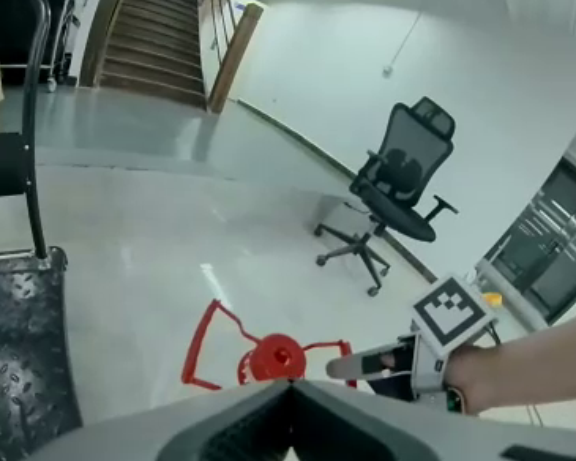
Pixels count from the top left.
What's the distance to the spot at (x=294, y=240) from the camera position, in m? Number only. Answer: 1.5
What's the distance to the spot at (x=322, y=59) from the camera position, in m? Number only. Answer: 3.0
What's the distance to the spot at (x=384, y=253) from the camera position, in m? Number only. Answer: 2.1
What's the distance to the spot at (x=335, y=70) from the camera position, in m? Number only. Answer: 2.9
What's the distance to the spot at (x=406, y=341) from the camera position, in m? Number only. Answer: 0.2
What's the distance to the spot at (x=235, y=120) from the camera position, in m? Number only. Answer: 2.7
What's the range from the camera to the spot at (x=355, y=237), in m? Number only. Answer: 1.8
